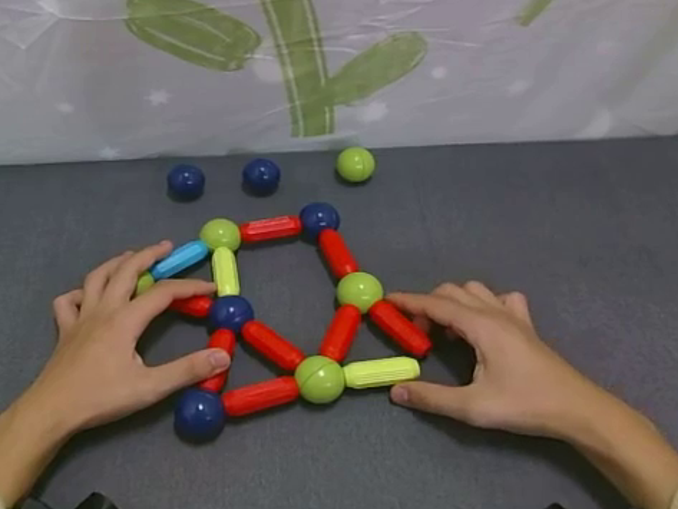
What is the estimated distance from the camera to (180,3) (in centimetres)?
49.6

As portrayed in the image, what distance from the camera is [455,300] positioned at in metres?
0.53

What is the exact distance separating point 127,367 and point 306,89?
0.32 m

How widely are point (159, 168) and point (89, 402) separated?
294 millimetres

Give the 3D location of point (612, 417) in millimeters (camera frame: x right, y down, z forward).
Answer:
(157, 104, 458)

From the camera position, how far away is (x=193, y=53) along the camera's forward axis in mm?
548

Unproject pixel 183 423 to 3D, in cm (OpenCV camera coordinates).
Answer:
(-10.6, 12.5, 47.6)

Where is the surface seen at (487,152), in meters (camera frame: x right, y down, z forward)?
(0.143, -0.112, 0.701)

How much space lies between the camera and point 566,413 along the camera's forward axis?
0.46 metres

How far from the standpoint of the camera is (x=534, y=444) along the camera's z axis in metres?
0.51

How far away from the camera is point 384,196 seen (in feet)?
2.13

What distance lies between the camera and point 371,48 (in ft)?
1.92

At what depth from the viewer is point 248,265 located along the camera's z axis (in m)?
0.59

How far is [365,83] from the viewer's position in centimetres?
62.4
